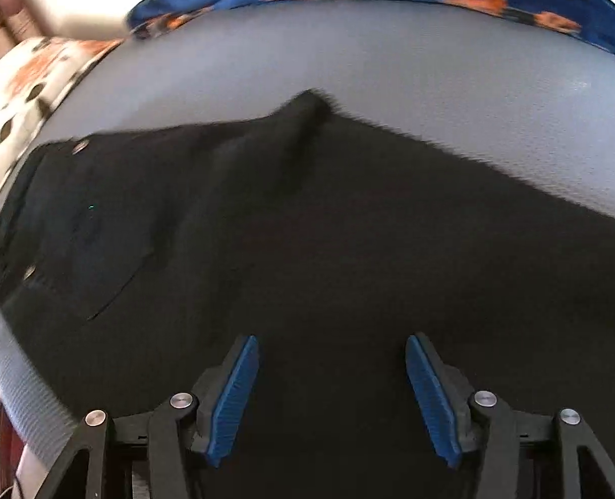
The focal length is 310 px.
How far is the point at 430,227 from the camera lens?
0.135 metres

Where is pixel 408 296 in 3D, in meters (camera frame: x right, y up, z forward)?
(0.042, -0.019, 0.124)

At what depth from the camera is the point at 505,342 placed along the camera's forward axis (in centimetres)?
10.5

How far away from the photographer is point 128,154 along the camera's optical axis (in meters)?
0.207

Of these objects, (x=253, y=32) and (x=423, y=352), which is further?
(x=253, y=32)

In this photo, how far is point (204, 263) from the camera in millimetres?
153

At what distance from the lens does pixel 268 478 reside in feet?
0.341

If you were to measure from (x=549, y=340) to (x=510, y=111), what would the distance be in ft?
0.523

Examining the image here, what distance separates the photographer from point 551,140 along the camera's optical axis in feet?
0.503

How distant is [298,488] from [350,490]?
21mm

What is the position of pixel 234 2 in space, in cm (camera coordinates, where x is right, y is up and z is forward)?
(-11.4, 35.8, 34.1)

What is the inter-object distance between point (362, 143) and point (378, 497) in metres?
0.174

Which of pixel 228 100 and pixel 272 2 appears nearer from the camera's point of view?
pixel 228 100

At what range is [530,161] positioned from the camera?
15.0 centimetres

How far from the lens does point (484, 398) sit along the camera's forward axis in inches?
2.66

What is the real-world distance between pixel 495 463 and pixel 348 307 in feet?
0.290

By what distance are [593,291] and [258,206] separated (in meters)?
0.174

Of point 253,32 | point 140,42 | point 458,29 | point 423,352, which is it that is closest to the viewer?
point 423,352

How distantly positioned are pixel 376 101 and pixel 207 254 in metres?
0.150

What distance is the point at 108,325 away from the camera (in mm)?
152

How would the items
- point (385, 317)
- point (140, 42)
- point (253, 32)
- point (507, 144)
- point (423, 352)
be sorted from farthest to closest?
point (140, 42) > point (253, 32) > point (507, 144) > point (385, 317) > point (423, 352)

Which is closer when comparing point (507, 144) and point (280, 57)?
point (507, 144)

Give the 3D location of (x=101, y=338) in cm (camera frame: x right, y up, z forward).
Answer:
(-12.2, -5.1, 14.9)
